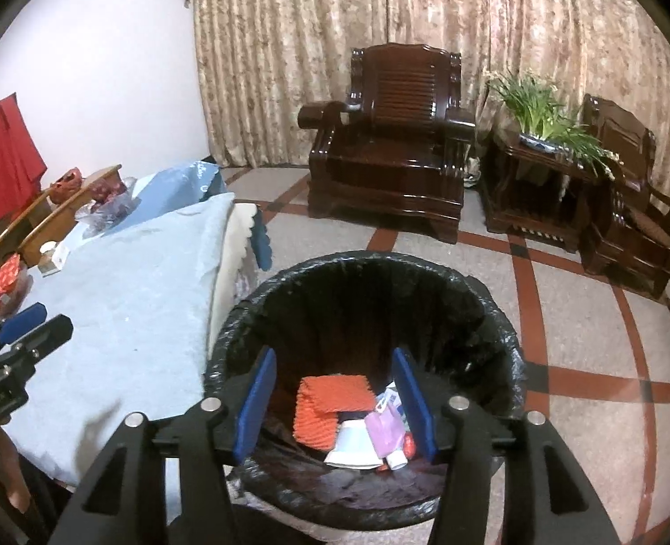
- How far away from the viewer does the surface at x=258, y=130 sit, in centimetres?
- 215.7 centimetres.
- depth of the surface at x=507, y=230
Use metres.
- 1.327 metres.
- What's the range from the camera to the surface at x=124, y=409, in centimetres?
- 23.8 centimetres.
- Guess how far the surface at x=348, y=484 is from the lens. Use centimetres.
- 24.0 centimetres.
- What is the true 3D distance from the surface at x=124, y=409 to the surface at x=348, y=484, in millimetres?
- 292 millimetres.
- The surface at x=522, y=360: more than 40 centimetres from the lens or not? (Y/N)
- N.
